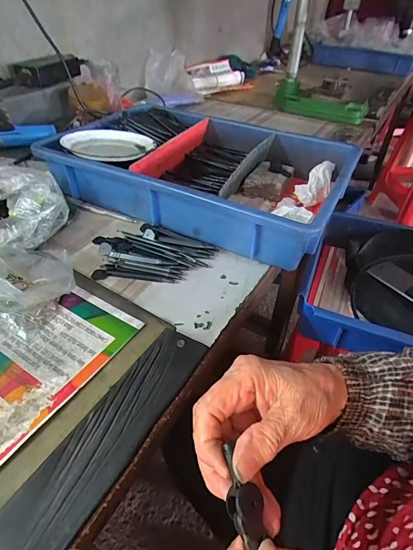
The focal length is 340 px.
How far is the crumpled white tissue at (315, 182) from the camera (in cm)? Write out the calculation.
Endpoints: (335, 165), (299, 202)
True size ≈ 8.3 cm
Size in pixels = √((335 - 299)² + (202 - 165)²) = 52 px
Distance = focal length · true size / size in pixels = 340 · 8.3 / 52 = 54.3 cm
